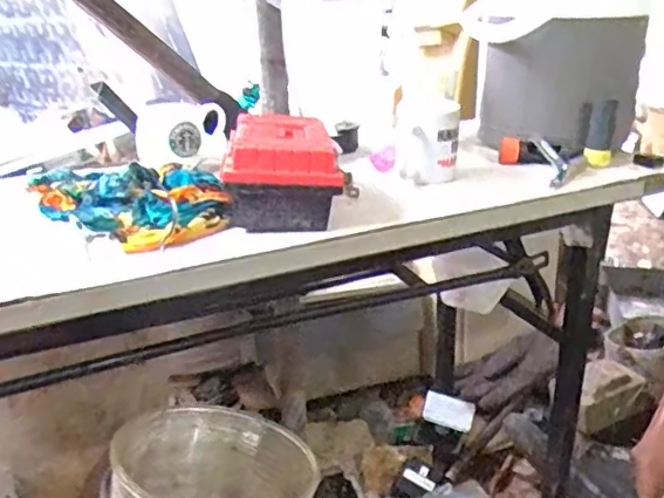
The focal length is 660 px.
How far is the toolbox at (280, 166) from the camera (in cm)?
75.2
